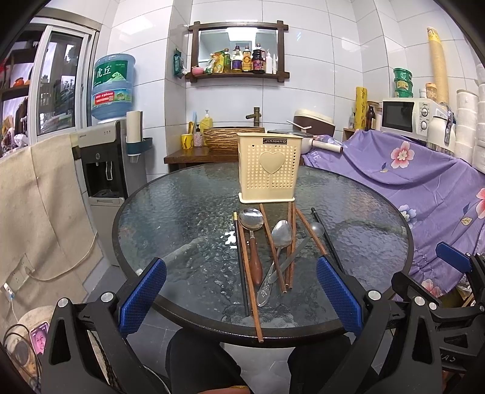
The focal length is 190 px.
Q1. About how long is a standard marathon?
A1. A standard marathon is about 42.2 kilometres long.

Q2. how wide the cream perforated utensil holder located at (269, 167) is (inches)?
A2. around 5.3 inches

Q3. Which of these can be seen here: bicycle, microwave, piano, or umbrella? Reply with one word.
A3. Microwave

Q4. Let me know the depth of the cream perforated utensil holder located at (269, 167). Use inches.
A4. around 15.7 inches

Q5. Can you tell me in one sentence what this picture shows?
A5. A round dark table in a white-tiled kitchen holds a cream perforated basket and a spread of spoons and sticks, with black and blue gripper fingers at the edges of the view.

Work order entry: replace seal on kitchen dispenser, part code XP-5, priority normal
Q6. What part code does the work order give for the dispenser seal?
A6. XP-5

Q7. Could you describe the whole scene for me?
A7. A dark, speckled round table stands in a kitchen with white tiled walls, with spoons, sticks and a cream basket on top. Behind it are a shelf of bottles, a water dispenser with a blue bottle, and a microwave near a purple flowered cloth. Black gripper parts with blue pads reach in from both sides.

